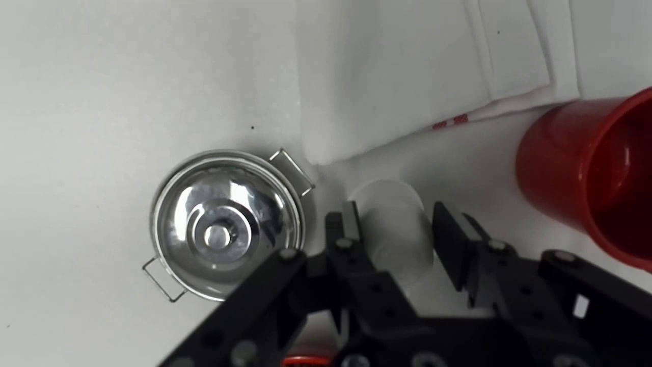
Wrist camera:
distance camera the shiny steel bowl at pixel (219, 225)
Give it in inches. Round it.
9 in.
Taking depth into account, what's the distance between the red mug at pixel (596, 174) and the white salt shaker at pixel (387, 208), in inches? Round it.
7 in.
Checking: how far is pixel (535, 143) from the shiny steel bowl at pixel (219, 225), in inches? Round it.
8 in.
